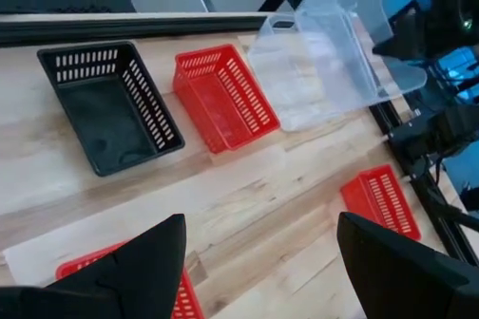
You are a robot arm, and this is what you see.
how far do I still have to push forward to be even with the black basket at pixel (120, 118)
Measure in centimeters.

31.1 centimeters

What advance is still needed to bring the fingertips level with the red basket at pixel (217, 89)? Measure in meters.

0.430 meters

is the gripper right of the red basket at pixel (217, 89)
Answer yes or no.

yes

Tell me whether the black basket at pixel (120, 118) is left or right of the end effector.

left

